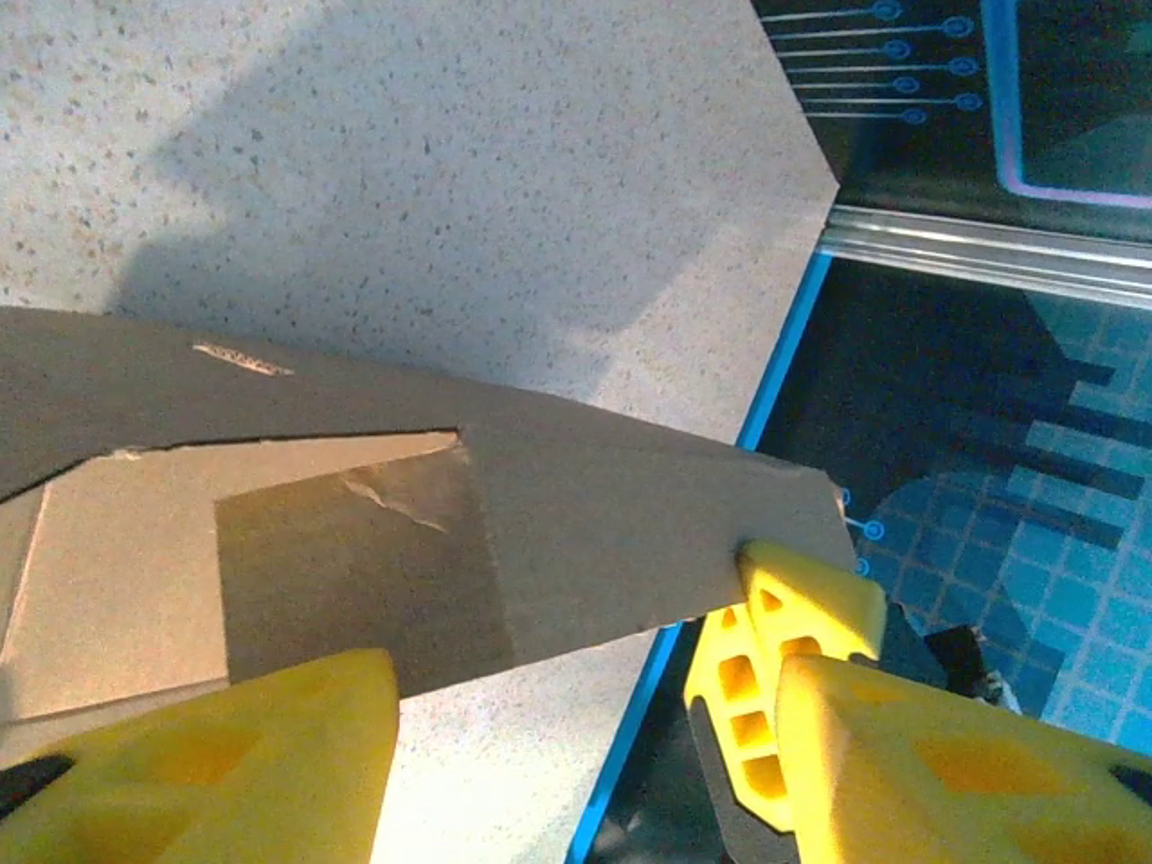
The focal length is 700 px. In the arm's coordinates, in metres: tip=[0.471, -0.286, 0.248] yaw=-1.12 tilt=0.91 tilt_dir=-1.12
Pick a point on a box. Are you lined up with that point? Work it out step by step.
Box: pixel (450, 531)
Going straight down, the gripper lands at: (490, 629)
Gap right in the image ≈ 0.004 m
Gap up in the image ≈ 0.010 m
Image right, in the arm's axes = (cos(yaw), sin(yaw)) = (cos(-1.12), sin(-1.12)) = (0.436, -0.900)
Image up, in the arm's axes = (-sin(yaw), cos(yaw)) = (0.900, 0.436)
Move = gap right × image right + gap up × image up = 0.004 × (0.436, -0.900) + 0.010 × (0.900, 0.436) = (0.011, 0.001) m
Target = tip + move = (0.471, -0.286) + (0.011, 0.001) = (0.482, -0.285) m
Length of the move = √(0.011² + 0.001²) = 0.011 m
Lined up (within 0.02 m)? 0.011 < 0.02, so yes
